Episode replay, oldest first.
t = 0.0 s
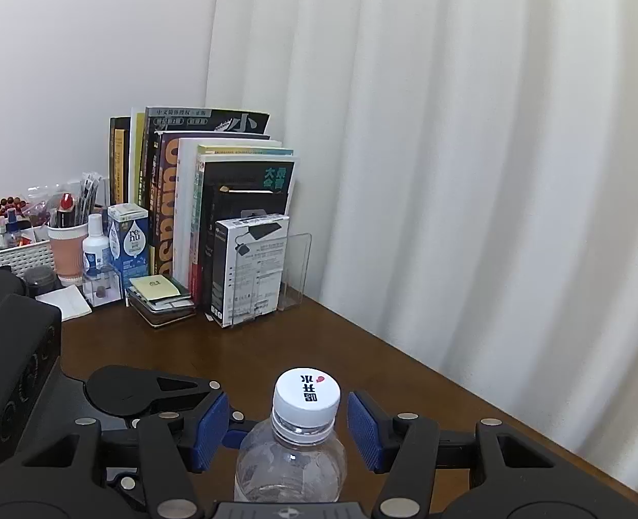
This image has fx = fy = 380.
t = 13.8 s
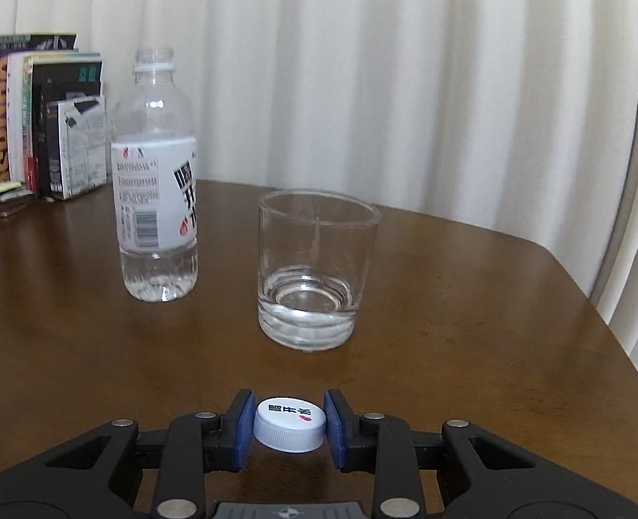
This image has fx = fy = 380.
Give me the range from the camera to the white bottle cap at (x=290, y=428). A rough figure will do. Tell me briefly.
Roughly 11 cm.
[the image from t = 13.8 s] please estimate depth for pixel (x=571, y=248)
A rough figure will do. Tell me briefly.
I'd estimate 54 cm.
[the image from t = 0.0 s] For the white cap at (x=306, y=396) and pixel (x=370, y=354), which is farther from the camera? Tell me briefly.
Pixel (x=370, y=354) is the more distant one.
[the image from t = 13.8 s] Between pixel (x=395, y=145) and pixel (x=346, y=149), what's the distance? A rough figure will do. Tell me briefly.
I get 8 cm.
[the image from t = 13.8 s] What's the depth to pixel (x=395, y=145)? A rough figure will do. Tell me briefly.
Looks like 58 cm.
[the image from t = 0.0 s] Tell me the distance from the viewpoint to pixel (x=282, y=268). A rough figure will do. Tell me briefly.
Looks like 56 cm.
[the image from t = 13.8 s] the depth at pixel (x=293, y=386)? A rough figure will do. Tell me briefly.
It's 20 cm away.
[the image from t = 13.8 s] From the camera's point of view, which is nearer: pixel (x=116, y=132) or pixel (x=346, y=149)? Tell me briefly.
Pixel (x=116, y=132).
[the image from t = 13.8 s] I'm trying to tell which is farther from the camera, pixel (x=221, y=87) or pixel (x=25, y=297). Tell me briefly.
Pixel (x=221, y=87), by depth.
